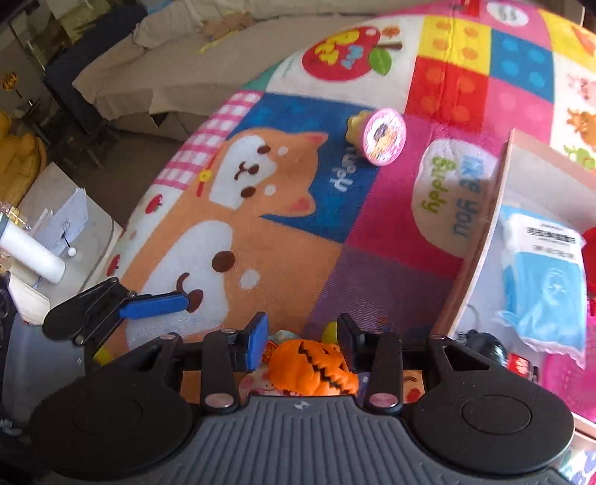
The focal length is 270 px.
Q: Which sits closer to the camera, pixel (102, 305) or pixel (448, 133), in this frame? Use a full sentence.
A: The nearer to the camera, of pixel (102, 305) and pixel (448, 133), is pixel (102, 305).
Q: Which sits closer to the camera, pixel (498, 81) or pixel (278, 59), in this frame? Use a full sentence.
A: The nearer to the camera, of pixel (498, 81) and pixel (278, 59), is pixel (498, 81).
Q: Which sits closer to the camera, pixel (116, 190) or pixel (231, 207), in this frame? Use a full sentence.
A: The nearer to the camera, of pixel (116, 190) and pixel (231, 207), is pixel (231, 207).
Q: What's the straight distance from pixel (86, 345) over to pixel (116, 190)? Give it in cm. Use a full sentence.
A: The segment joining pixel (86, 345) and pixel (116, 190) has a length of 148.2 centimetres.
Q: Based on this photo, what's the distance between pixel (498, 81) and pixel (231, 207)? Give it in cm. Use a full sentence.
A: The distance of pixel (498, 81) from pixel (231, 207) is about 36.6 centimetres.
Q: Camera-to-pixel (86, 345) range? Give it in cm. Use a full sentence.
A: Looking through the camera, pixel (86, 345) is about 13.6 centimetres away.
Q: How distant is pixel (448, 133) from pixel (278, 59)? Give it in cm. Use a full sentence.
A: The actual distance between pixel (278, 59) and pixel (448, 133) is close to 59.0 centimetres.
